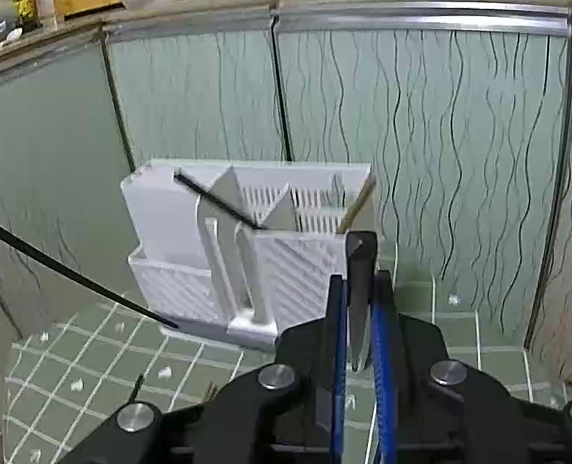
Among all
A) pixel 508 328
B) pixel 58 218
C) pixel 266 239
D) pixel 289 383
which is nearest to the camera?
pixel 289 383

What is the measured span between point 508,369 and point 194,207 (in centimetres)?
33.7

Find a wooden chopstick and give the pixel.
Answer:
(355,208)

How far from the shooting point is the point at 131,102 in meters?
0.930

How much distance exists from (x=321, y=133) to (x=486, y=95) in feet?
0.903

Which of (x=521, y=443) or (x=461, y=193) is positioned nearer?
(x=521, y=443)

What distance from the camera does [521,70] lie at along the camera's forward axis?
0.504m

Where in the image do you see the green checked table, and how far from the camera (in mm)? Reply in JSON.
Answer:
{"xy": [102, 372], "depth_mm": 467}

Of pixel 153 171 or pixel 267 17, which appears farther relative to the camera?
pixel 267 17

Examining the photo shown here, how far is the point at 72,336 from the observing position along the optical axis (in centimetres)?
51.5

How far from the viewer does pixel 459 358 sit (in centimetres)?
42.0

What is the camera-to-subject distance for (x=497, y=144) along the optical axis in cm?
57.9

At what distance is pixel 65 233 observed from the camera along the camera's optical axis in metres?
0.918

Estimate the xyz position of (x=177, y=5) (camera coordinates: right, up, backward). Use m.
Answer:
(-0.212, 0.404, -0.736)

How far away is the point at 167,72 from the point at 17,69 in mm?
314

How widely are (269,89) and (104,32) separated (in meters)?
0.446

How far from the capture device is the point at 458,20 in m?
0.513

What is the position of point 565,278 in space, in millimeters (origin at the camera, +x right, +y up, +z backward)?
(435, -84, -614)

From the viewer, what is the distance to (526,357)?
0.399m

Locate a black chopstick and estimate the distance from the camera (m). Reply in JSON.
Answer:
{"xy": [211, 196], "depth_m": 0.334}
